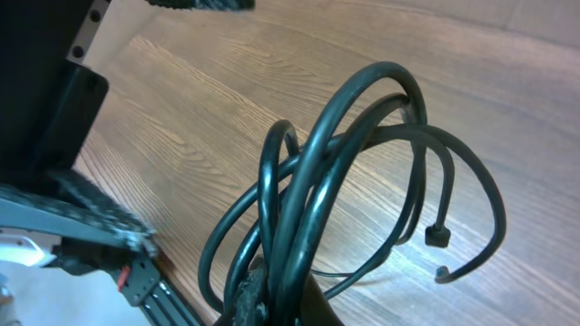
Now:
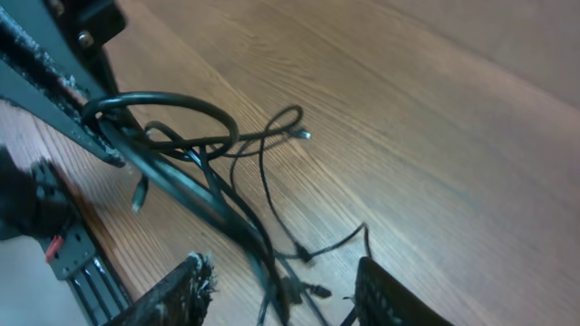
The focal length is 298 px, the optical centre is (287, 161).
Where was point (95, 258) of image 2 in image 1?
[160, 282]
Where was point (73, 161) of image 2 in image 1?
[126, 198]
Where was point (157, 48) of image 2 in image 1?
[183, 85]
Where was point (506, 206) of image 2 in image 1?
[553, 169]
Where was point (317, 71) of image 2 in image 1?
[334, 75]
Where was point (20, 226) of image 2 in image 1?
[92, 262]
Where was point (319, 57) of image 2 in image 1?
[333, 62]
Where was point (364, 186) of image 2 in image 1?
[401, 175]
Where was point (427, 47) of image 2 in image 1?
[437, 31]
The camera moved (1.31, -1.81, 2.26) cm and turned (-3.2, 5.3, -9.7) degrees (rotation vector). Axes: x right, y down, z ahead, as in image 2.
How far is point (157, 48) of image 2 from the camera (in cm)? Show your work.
Match in image 1: (183, 85)
Lens distortion: small
Corrected for the turn = (183, 85) rotated by (3.2, -5.3, 9.7) degrees = (166, 44)
Disparity in x = 166 - 157 = 9 px, too small to triangulate
Depth: about 68.3 cm
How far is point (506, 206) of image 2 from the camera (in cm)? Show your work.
Match in image 1: (553, 169)
Lens distortion: small
Corrected for the turn = (553, 169) rotated by (3.2, -5.3, 9.7) degrees = (503, 192)
Disparity in y = 192 - 206 = -14 px
Pixels from centre = 192 - 161 = 31 px
Depth = (focal length * move down - pixels from centre * move ahead) / disparity = (298 * (-1.81) - 31 * 2.26) / (-14) = (-539.38 - 70.06) / (-14) = -609.44 / (-14) = 43.5 cm
